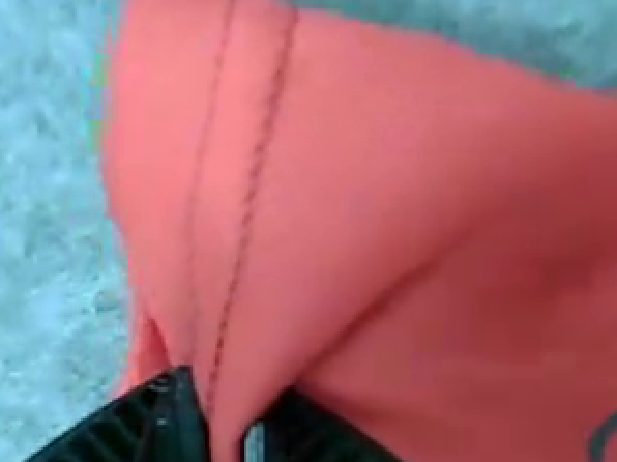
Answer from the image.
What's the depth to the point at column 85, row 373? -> 5.0 inches
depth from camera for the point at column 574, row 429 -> 5.1 inches
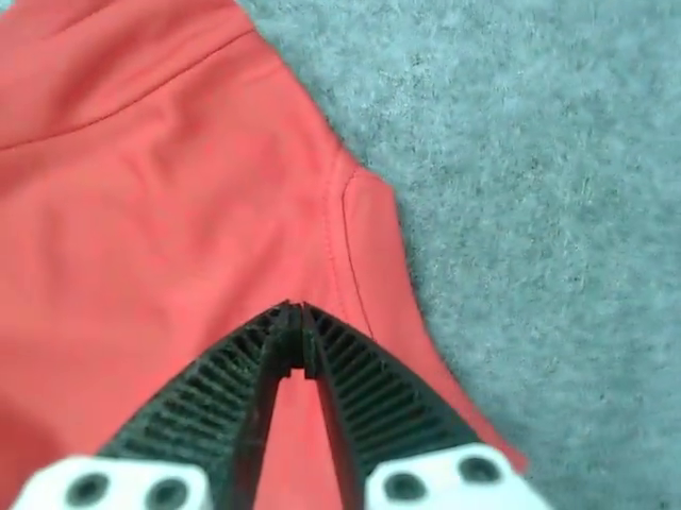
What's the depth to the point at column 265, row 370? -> 4.2 inches
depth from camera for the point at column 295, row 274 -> 7.1 inches
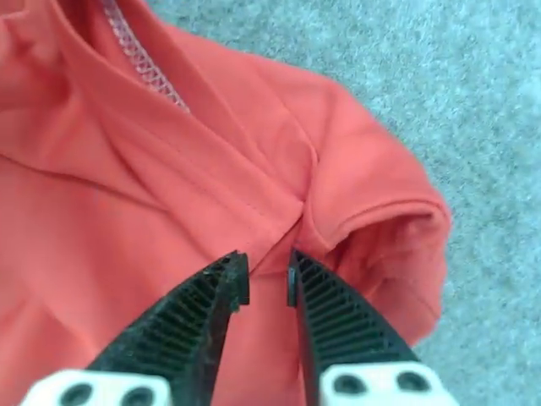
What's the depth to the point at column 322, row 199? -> 5.1 inches
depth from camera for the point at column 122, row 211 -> 5.4 inches
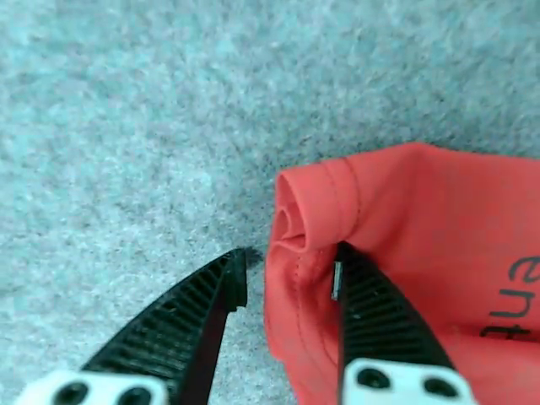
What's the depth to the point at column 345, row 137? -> 4.1 inches
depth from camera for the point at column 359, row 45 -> 3.7 inches
